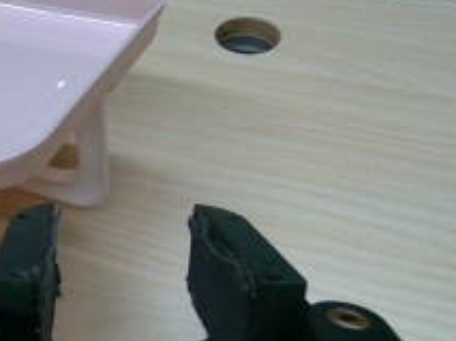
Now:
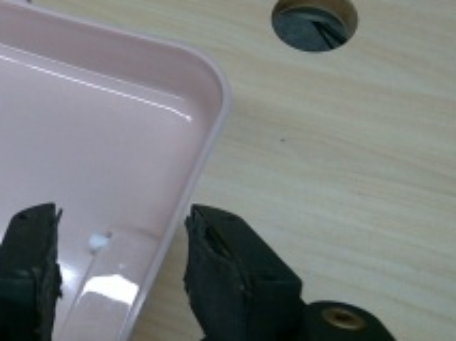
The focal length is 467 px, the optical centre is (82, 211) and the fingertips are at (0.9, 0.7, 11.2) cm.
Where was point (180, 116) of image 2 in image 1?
[129, 27]
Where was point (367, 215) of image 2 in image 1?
[295, 155]
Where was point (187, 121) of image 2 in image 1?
[133, 28]
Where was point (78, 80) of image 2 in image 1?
[54, 13]
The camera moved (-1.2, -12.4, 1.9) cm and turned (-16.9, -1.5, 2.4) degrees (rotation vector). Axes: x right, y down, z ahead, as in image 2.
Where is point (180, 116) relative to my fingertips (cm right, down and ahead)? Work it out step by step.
Match in image 1: (129, 27)
Lens distortion: small
With the camera's turn undone = (129, 27) rotated by (16.9, 1.5, -2.4) degrees = (139, -163)
Disparity in y = -163 - 116 = -279 px
Pixels from centre = -163 - 211 = -374 px
Depth = (focal length * move down - pixels from centre * move ahead) / disparity = (467 * (-12.4) - (-374) * 1.9) / (-279) = (-5790.8 - (-710.6)) / (-279) = -5080.2 / (-279) = 18.2 cm
Right of the camera = (x - centre x) * depth / focal length = (180 - 82) * 18.2 / 467 = 3.8 cm
Down from the camera = (y - centre y) * depth / focal length = (116 - 211) * 18.2 / 467 = -3.7 cm
Offset = (right, down, depth) - fingertips = (3.8, -3.7, 18.2) - (0.9, 0.7, 11.2) = (2.9, -4.4, 7.0) cm
Between the fingers? no
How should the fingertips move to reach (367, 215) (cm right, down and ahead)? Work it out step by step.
Match in image 1: (295, 155)
Lens distortion: small
With the camera's turn undone = (295, 155) rotated by (16.9, 1.5, -2.4) degrees = (324, -7)
Disparity in y = -7 - 215 = -222 px
Pixels from centre = -7 - 211 = -218 px
Depth = (focal length * move down - pixels from centre * move ahead) / disparity = (467 * (-12.4) - (-218) * 1.9) / (-222) = (-5790.8 - (-414.2)) / (-222) = -5376.6 / (-222) = 24.2 cm
Right of the camera = (x - centre x) * depth / focal length = (367 - 82) * 24.2 / 467 = 14.8 cm
Down from the camera = (y - centre y) * depth / focal length = (215 - 211) * 24.2 / 467 = 0.2 cm
Offset = (right, down, depth) - fingertips = (14.8, 0.2, 24.2) - (0.9, 0.7, 11.2) = (13.9, -0.5, 13.0) cm
Between the fingers? no
